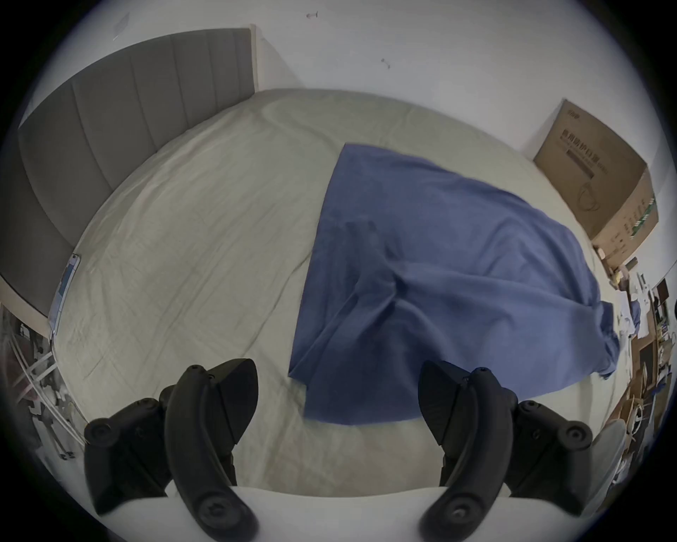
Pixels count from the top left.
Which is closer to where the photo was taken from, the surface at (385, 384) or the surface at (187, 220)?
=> Comparing the surface at (385, 384) with the surface at (187, 220), the nearer to the camera is the surface at (385, 384).
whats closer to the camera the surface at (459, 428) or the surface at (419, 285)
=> Between the surface at (459, 428) and the surface at (419, 285), the lens is nearest to the surface at (459, 428).
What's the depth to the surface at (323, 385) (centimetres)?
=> The distance from the camera to the surface at (323, 385) is 11.9 cm.
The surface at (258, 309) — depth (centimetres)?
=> From where the picture was taken, the surface at (258, 309) is about 14.7 cm away.
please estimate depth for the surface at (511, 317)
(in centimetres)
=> From where the picture was taken, the surface at (511, 317) is about 15.2 cm away.
